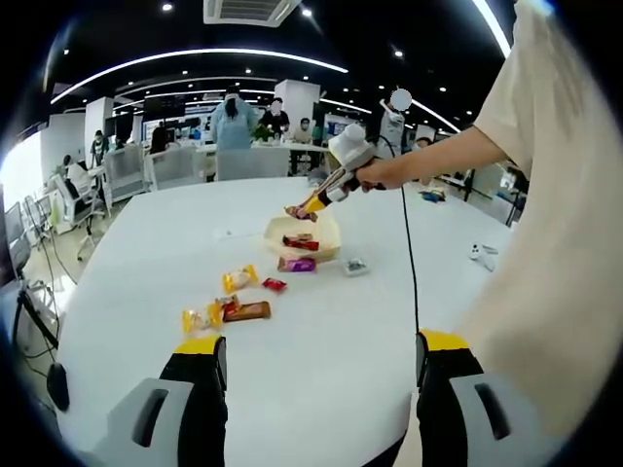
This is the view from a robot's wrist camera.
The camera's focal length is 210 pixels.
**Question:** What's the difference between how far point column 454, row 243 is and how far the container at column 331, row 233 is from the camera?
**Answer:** Approximately 0.102 metres

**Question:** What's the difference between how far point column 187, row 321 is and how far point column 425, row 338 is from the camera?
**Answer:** Approximately 0.180 metres

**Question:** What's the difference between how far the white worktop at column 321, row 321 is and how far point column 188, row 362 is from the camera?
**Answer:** Approximately 0.270 metres

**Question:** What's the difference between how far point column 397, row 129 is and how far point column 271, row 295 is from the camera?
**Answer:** Approximately 1.031 metres

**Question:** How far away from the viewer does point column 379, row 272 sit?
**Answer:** Approximately 0.481 metres

